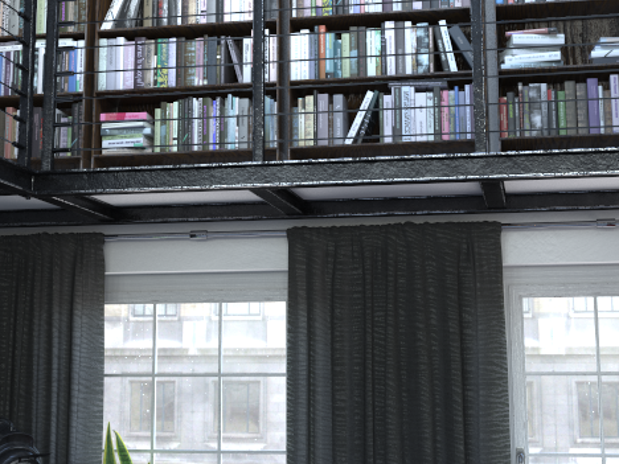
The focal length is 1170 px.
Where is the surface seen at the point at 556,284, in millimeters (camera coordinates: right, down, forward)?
(1081, 229, 5176)

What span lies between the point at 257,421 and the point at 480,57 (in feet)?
6.72

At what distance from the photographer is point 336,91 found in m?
5.27

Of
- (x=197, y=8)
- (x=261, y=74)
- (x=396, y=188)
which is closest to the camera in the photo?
(x=261, y=74)

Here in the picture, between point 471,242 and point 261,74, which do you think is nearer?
point 261,74

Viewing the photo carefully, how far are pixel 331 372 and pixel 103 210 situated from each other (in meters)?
1.27

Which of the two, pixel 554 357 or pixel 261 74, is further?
pixel 554 357

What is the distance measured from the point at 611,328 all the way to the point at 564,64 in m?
1.17

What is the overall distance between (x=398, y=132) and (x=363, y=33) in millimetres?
475

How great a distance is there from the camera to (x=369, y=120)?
16.6 ft

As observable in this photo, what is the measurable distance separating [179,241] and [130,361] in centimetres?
63

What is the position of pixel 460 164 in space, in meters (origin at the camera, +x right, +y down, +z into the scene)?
(0.55, -0.25, 4.27)

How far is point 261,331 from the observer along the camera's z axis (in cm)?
543

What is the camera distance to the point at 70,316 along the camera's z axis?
535 centimetres

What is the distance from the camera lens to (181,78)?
206 inches

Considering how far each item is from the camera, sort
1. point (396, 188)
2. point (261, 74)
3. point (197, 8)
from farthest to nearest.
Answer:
1. point (197, 8)
2. point (396, 188)
3. point (261, 74)

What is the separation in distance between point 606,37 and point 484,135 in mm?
987

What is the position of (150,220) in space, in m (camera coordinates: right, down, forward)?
(-0.73, -0.06, 5.36)

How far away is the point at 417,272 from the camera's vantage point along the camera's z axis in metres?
5.06

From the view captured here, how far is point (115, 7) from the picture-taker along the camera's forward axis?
5316 millimetres

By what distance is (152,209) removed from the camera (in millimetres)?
5392

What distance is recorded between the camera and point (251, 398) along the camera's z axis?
540cm

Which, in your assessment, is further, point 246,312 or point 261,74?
point 246,312
